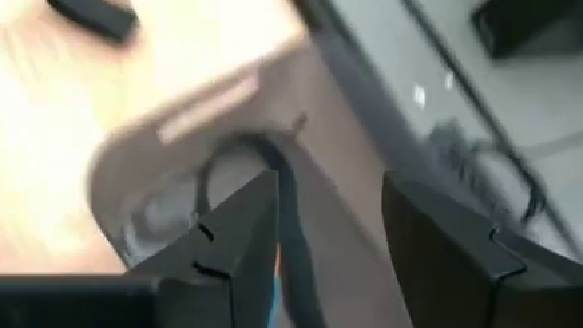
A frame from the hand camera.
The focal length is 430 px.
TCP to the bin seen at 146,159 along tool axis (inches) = 3.0
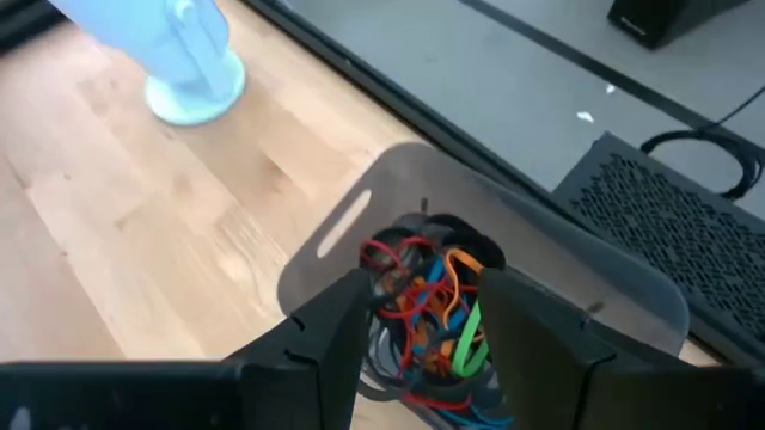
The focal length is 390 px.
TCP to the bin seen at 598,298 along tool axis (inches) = 5.4
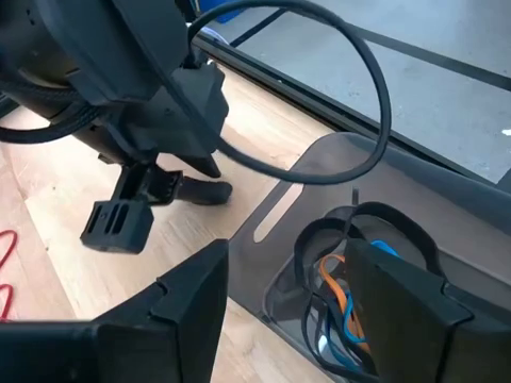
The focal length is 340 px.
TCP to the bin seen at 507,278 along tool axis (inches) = 4.0
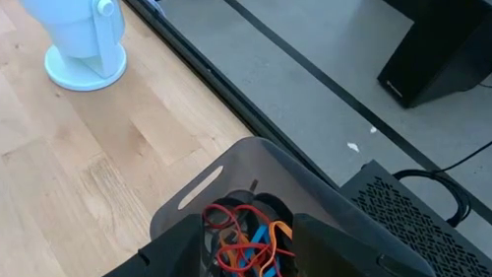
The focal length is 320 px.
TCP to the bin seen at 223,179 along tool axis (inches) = 7.4
